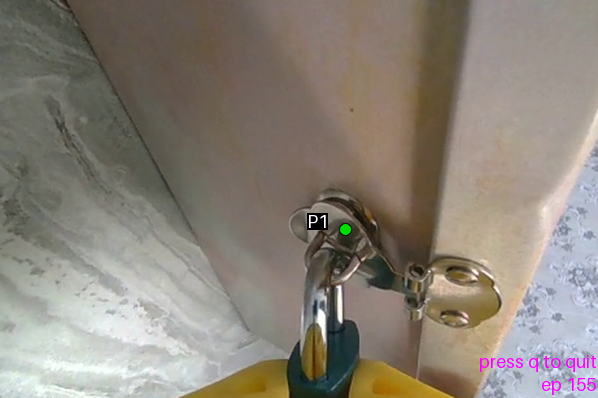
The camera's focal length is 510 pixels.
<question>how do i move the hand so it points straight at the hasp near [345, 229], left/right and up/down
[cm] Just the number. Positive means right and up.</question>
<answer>(+0.4, +3.1)</answer>
